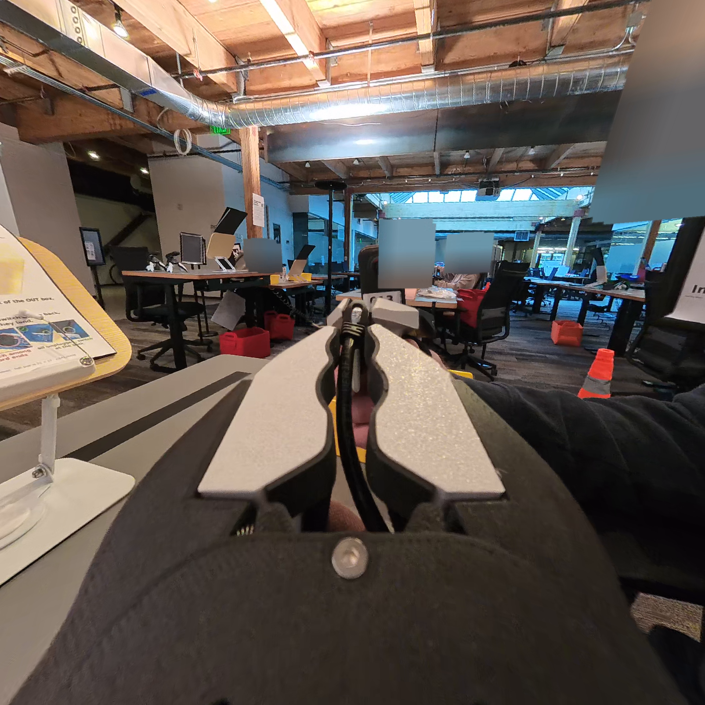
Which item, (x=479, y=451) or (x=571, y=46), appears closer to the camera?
(x=479, y=451)

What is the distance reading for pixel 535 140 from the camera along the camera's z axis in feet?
11.540

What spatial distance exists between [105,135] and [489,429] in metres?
7.346

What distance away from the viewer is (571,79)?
2.864 m

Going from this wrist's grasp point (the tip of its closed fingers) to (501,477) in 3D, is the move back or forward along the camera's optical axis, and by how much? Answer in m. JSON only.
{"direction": "back", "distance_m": 0.078}

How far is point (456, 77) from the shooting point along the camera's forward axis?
123.58 inches

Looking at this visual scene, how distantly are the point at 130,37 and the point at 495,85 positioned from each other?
13.488 feet

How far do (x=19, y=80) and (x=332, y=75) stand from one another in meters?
4.433

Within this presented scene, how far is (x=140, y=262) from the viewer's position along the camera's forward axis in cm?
265.3

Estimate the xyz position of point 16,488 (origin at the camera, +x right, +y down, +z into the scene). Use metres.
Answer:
(-0.433, 0.175, 0.381)

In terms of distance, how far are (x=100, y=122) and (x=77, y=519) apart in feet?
22.747

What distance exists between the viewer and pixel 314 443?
0.073 m

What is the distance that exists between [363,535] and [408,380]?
0.164 ft

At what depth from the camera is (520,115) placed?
3.420 m

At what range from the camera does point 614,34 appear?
2.868 meters

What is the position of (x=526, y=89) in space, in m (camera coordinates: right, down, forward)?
(1.769, -2.672, 3.003)

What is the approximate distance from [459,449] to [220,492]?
0.055m

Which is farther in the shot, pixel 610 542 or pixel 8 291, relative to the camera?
pixel 8 291

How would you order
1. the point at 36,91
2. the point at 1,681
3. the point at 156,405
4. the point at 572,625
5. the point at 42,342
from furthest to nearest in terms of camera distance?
the point at 36,91 > the point at 156,405 > the point at 42,342 > the point at 1,681 > the point at 572,625

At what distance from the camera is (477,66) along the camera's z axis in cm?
332.5

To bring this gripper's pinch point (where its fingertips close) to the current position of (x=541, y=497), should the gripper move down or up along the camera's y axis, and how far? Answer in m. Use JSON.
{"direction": "down", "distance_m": 0.040}

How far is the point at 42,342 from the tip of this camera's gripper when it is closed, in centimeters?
40.7

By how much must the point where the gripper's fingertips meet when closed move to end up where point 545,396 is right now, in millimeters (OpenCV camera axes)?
(189, 54, 146)

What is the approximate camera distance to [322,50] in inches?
132.84

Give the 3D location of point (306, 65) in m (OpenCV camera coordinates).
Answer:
(-0.515, -3.231, 3.331)

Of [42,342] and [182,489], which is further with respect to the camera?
[42,342]

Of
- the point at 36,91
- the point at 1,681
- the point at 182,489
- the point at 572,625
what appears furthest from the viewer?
the point at 36,91
